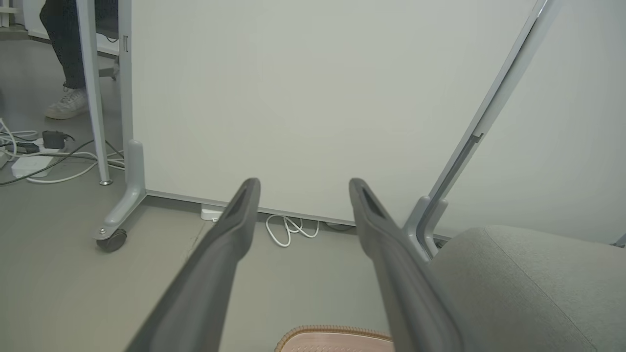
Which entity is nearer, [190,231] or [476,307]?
[476,307]

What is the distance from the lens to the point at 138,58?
57.0 cm

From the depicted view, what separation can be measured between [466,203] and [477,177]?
0.114 m

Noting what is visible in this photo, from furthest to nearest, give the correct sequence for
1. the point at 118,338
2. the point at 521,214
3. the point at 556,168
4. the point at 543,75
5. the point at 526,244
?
the point at 521,214, the point at 556,168, the point at 543,75, the point at 526,244, the point at 118,338

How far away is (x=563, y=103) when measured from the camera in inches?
28.36

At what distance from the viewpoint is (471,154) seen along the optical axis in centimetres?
79.6

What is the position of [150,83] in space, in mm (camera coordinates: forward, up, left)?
(600, 219, 416)

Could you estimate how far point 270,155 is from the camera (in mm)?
728

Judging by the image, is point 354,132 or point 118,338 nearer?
point 118,338

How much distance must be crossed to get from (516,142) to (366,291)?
0.697 meters

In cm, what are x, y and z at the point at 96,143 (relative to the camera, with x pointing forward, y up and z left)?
(76.8, 8.5, 71.9)

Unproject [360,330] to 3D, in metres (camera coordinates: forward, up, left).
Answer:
(0.454, -0.311, -0.090)

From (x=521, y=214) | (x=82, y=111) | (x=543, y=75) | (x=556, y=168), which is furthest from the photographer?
(x=82, y=111)

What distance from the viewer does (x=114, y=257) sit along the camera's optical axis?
60.5cm

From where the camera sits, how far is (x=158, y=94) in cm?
61.5

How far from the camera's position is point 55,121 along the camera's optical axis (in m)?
1.110

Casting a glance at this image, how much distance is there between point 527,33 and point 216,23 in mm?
824

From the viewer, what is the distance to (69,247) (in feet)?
1.932

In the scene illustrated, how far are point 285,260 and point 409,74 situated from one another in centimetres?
65.6

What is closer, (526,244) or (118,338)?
(118,338)

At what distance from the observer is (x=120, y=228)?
63.4cm

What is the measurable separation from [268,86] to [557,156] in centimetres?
101.6

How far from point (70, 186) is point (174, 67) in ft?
1.948
